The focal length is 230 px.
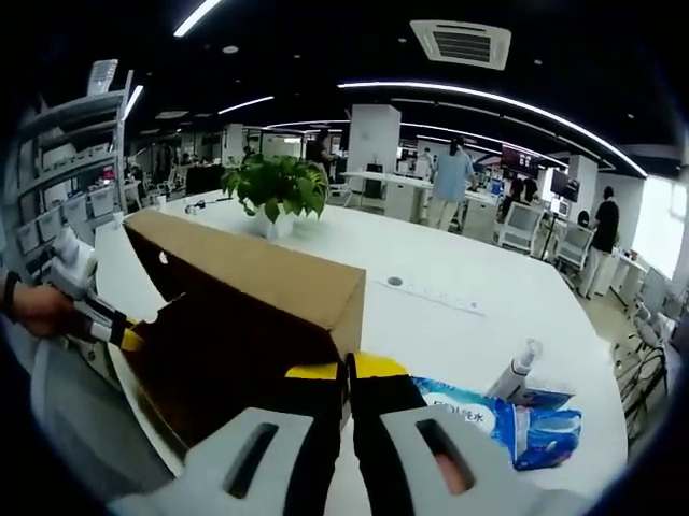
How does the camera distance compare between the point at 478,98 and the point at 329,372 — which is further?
the point at 478,98

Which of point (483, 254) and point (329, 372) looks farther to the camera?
point (483, 254)

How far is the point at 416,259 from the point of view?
27.03 inches

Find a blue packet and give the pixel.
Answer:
[506, 419]

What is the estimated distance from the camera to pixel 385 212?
3.29m

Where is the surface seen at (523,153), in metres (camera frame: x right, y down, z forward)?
(2.323, -1.314, 2.055)

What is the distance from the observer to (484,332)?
38.9 centimetres

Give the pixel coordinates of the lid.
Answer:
[258, 274]

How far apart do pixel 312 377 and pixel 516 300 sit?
646 mm

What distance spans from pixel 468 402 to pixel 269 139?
243.99 inches

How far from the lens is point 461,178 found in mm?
2294

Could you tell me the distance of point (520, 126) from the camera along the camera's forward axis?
3.27 meters

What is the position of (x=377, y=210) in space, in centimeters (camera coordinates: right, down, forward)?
(58.8, -80.6, 410.3)

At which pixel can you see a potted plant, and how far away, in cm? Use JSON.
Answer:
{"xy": [278, 194], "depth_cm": 65.5}

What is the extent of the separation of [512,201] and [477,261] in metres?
1.88

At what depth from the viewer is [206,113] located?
438.0 cm

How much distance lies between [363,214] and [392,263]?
528 mm

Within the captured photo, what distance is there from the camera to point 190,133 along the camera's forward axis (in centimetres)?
439.3

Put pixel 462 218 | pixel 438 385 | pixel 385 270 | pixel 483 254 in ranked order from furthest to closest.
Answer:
pixel 462 218
pixel 483 254
pixel 385 270
pixel 438 385

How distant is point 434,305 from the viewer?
0.47m
